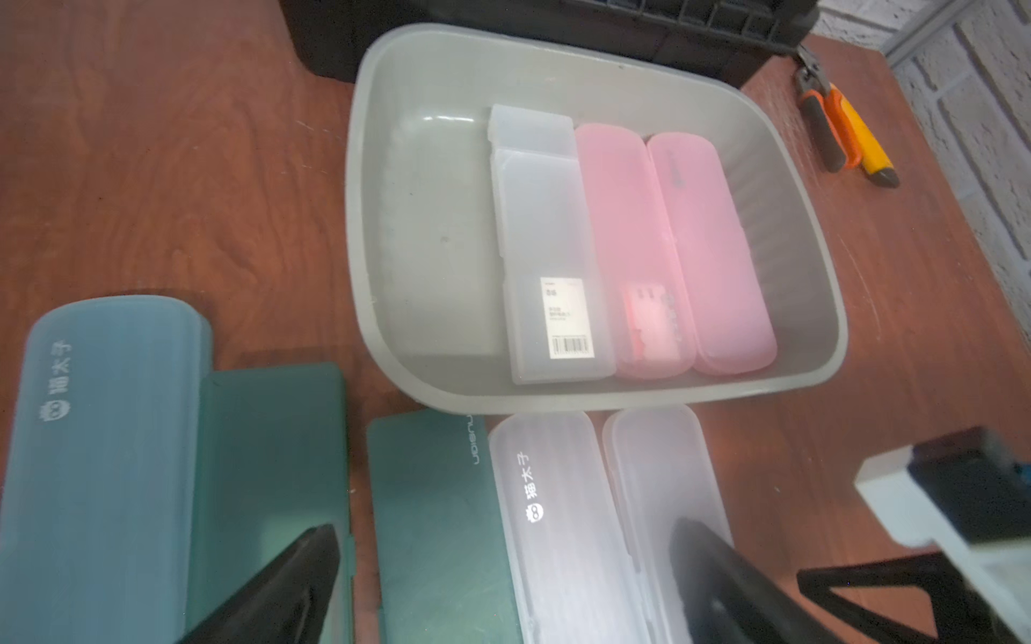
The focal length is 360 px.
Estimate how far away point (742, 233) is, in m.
0.318
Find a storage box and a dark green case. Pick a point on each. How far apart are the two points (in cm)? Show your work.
Storage box: at (427, 276), depth ≈ 25.9 cm
Dark green case: at (445, 578), depth ≈ 19.1 cm
Offset in the image plane ≈ 16.1 cm
Depth offset = 25.9 - 19.1 = 6.8 cm
Distance = sqrt(offset in the image plane^2 + depth offset^2) = sqrt(16.1^2 + 6.8^2) = 17.5 cm
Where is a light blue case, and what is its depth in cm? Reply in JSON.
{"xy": [98, 486], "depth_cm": 17.4}
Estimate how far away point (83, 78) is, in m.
0.246
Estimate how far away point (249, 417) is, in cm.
19.1
